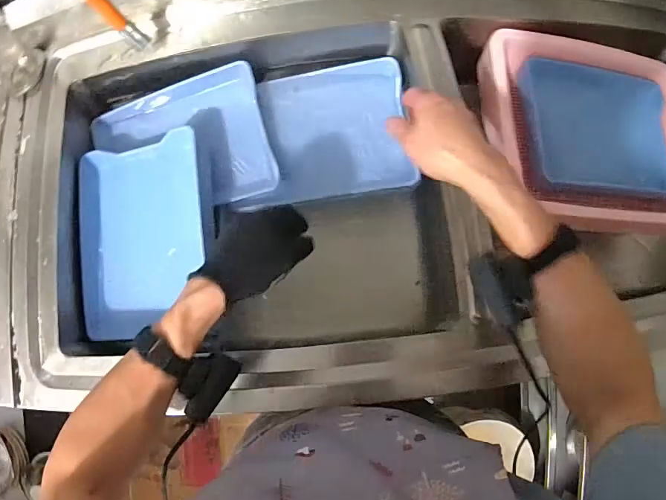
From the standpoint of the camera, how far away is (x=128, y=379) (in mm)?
352

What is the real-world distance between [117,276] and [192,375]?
302mm

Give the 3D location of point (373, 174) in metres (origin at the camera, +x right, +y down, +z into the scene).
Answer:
(0.059, -0.106, 0.643)

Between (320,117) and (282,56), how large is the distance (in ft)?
0.360

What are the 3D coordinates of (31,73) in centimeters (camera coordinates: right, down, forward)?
(-45.9, -28.2, 56.3)

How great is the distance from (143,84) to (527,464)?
1127mm

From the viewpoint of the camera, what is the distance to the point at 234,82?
63.9 centimetres

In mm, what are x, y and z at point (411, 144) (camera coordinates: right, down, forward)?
(75, -97, 417)

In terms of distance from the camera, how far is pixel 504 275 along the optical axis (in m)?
0.382

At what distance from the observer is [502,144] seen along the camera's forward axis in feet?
1.901

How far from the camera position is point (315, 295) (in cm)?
63.8

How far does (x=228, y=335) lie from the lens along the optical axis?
0.616 metres

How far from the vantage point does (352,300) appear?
2.114 ft

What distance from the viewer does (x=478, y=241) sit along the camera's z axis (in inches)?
20.40

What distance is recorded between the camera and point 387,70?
2.102 ft
